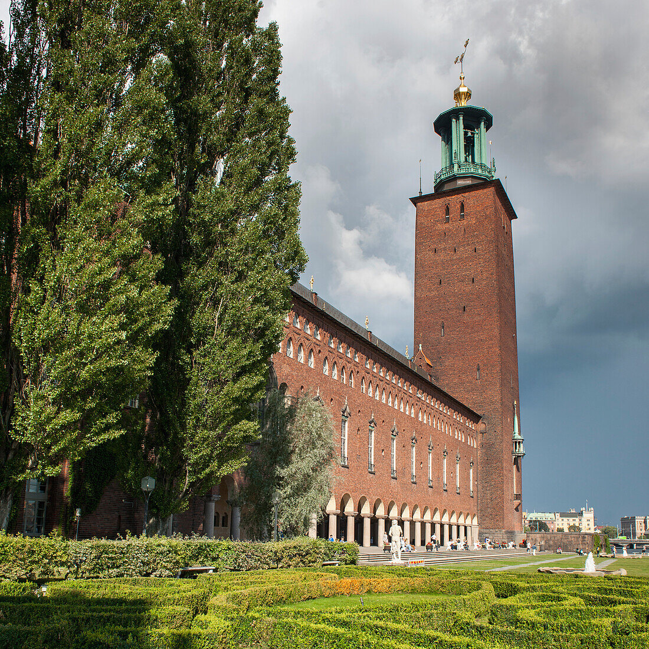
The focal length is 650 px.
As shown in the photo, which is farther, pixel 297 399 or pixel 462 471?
pixel 462 471

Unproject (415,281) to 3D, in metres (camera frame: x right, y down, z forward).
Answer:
(8.03, -3.77, 57.16)

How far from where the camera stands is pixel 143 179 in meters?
13.4

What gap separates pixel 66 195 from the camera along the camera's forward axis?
484 inches

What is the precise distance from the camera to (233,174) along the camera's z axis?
1664 centimetres

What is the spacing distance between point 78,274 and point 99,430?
294cm

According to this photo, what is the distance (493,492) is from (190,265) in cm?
4359

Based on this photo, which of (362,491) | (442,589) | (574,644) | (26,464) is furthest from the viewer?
(362,491)

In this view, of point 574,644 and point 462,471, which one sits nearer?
point 574,644

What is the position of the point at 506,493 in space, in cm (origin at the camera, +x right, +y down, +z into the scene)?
(1487, 1381, 5303)

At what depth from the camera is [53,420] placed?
11414 mm

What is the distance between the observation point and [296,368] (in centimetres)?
2744

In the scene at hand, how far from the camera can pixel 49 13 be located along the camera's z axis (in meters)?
12.7

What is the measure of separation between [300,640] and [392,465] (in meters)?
31.0

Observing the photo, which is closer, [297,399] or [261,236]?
[261,236]

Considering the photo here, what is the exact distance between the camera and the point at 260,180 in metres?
17.4

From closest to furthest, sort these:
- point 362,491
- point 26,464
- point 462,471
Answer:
point 26,464, point 362,491, point 462,471

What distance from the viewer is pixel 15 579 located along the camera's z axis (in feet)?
33.8

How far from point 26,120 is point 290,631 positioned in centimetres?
1074

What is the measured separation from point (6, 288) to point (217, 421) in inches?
217

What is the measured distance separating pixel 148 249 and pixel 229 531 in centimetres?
1594

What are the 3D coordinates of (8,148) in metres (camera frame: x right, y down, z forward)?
(-5.83, -3.24, 11.98)

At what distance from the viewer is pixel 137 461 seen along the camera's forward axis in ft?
48.3
